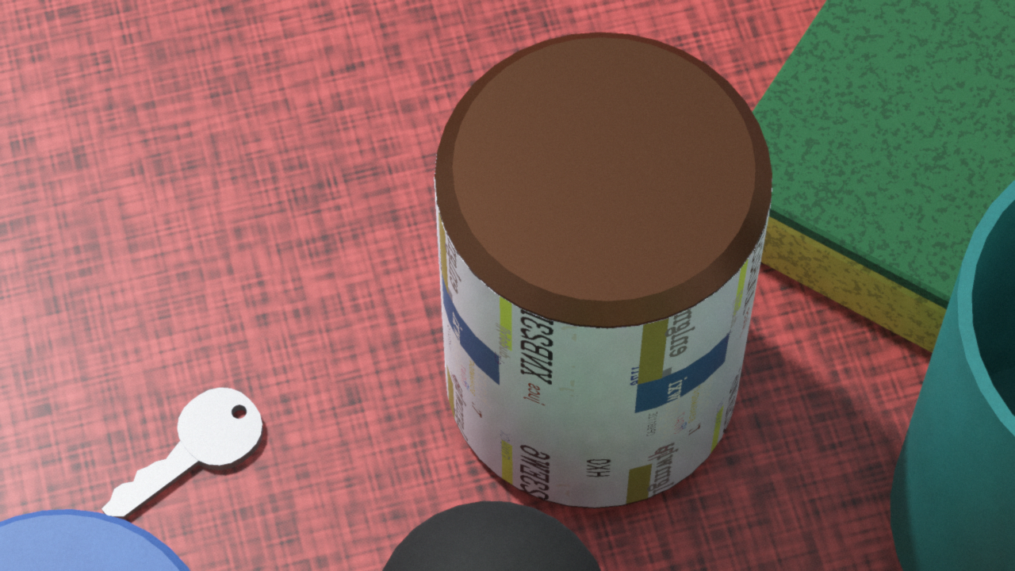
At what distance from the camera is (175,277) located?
68.3cm

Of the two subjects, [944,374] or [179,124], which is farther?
[179,124]

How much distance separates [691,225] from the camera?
1.852 feet

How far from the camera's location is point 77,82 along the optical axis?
710mm

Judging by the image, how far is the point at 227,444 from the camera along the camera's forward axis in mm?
658

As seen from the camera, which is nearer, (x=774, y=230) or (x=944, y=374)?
(x=944, y=374)

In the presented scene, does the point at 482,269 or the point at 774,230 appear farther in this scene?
the point at 774,230

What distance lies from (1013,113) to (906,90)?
2.8 centimetres

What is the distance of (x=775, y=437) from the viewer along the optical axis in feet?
2.171

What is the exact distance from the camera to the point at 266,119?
0.705 metres

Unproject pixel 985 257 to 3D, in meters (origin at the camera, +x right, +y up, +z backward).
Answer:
(0.105, 0.006, -0.578)

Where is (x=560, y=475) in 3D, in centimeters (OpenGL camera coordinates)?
(1.3, -4.6, -63.3)

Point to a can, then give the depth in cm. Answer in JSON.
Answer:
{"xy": [598, 264], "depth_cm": 56.0}

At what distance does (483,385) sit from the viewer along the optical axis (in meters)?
0.612

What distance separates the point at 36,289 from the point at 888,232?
0.220 metres

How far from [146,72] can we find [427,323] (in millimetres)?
108

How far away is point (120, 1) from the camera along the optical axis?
0.722m

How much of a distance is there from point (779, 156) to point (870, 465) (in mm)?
81
